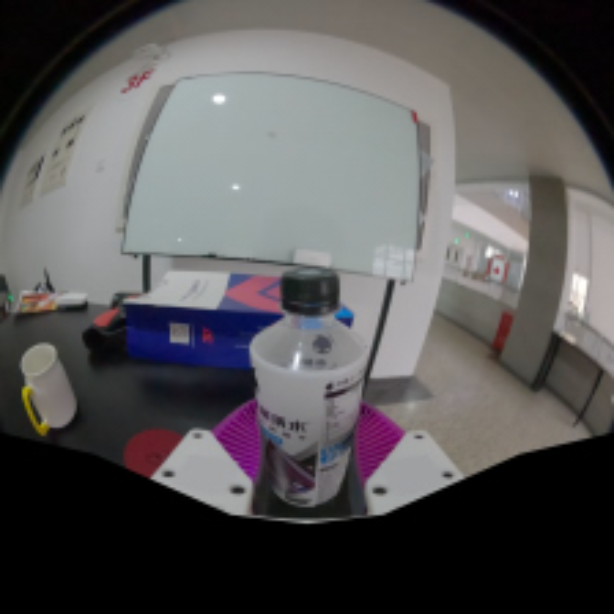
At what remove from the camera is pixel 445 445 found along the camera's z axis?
1.133 m

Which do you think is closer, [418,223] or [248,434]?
[248,434]

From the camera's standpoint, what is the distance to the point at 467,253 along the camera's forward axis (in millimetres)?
3977

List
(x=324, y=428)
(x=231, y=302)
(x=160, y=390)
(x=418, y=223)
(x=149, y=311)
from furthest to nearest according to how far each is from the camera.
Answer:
(x=418, y=223) > (x=231, y=302) > (x=149, y=311) > (x=160, y=390) > (x=324, y=428)

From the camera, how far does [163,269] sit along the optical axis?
1173 millimetres

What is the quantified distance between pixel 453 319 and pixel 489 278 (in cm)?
114.2

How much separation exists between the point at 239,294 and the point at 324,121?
81.2cm

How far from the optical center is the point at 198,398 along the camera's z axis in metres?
0.300

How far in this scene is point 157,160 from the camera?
0.670 meters

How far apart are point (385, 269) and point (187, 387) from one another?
865mm

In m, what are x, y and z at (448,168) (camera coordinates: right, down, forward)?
(1.000, -0.979, 1.266)

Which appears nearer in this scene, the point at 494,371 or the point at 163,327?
the point at 163,327

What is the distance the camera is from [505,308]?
9.209 ft

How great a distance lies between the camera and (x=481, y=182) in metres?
2.842

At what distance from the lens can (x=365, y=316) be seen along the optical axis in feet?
4.897

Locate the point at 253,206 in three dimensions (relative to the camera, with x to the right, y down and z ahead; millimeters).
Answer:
(-194, -358, 799)

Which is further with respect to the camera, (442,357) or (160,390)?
(442,357)

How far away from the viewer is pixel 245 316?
0.383 meters

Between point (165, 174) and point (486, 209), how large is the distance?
5071 millimetres

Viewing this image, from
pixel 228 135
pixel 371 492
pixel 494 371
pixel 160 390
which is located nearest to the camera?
pixel 371 492

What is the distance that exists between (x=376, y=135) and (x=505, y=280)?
4139mm

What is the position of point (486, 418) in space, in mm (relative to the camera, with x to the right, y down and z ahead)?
(1461, 912, 1360)

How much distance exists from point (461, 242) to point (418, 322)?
11.828ft
